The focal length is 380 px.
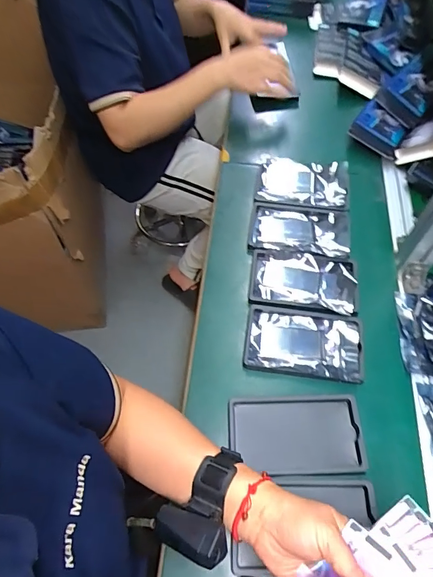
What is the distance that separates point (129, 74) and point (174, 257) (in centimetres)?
76.1

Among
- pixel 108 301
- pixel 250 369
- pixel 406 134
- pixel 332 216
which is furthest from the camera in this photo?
pixel 108 301

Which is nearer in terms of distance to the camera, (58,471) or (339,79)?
(58,471)

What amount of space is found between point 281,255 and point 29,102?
119.8 centimetres

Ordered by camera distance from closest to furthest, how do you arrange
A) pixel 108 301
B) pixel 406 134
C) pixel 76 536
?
pixel 76 536 → pixel 406 134 → pixel 108 301

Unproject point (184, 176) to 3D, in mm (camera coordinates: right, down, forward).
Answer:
(-80, -287, 1006)

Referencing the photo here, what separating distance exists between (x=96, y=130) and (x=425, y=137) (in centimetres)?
71.2

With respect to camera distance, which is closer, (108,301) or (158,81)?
(158,81)

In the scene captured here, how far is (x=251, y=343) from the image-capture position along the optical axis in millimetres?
519

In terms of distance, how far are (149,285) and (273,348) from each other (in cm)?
89.4

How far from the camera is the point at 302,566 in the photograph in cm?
31.8

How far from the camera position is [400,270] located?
581 millimetres

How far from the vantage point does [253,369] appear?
494 millimetres

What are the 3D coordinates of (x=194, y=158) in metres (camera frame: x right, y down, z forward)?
(-0.055, -0.331, 0.999)

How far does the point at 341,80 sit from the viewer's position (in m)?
0.812

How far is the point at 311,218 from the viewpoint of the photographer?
0.625 m

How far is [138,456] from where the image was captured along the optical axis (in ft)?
1.293

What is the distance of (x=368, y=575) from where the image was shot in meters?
0.299

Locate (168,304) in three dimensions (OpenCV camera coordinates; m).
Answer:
(-0.166, 0.057, 1.313)

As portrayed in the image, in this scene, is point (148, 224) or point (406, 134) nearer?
point (406, 134)

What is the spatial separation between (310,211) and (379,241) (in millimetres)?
123

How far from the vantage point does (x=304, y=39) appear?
91.6cm

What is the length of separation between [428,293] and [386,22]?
0.636 meters
